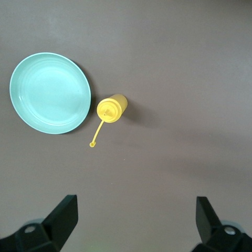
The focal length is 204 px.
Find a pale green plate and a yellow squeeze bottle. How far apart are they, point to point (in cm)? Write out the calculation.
Pale green plate: at (50, 92), depth ~ 51.3 cm
Yellow squeeze bottle: at (111, 108), depth ~ 38.5 cm
Gap across the image ~ 18.9 cm
Depth gap = 51.3 - 38.5 = 12.8 cm
Total distance = sqrt(gap across the image**2 + depth gap**2) = sqrt(18.9**2 + 12.8**2) = 22.8 cm
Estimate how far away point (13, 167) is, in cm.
56.8
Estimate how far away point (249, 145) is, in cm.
55.4
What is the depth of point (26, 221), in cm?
60.9
